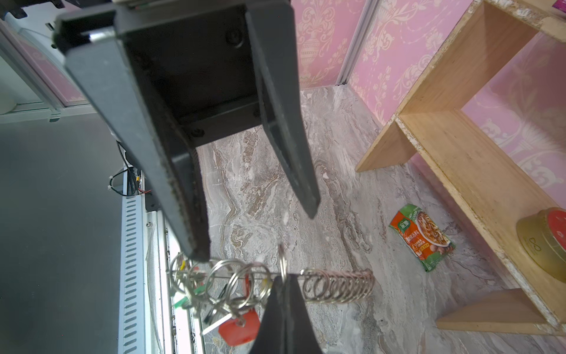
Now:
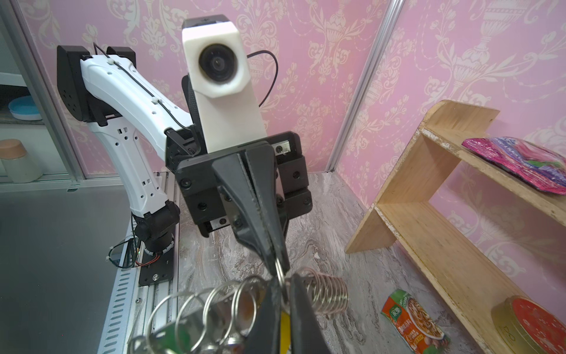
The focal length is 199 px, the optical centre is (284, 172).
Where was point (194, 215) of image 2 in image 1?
moved
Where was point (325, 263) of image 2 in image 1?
[334, 183]
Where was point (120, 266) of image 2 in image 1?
[124, 195]
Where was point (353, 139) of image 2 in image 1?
[372, 37]
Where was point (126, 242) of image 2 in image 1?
[125, 170]
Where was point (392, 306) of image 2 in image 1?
[401, 219]
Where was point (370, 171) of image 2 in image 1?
[390, 79]
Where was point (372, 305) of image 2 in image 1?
[380, 219]
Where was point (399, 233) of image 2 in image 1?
[423, 147]
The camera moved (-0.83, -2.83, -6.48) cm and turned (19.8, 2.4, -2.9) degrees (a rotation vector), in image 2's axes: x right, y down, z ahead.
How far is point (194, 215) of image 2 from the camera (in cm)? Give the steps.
Match in image 1: it moved, so can't triangulate
Depth ~ 16.0 cm
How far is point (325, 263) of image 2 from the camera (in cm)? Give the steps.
Match in image 1: (334, 183)
Lens distortion: small
With the camera's turn undone = (334, 183) rotated by (-19.8, -2.4, 2.9) degrees = (327, 258)
Disparity in y = 258 - 263 = -5 px, too small to triangulate
Depth ~ 61.2 cm
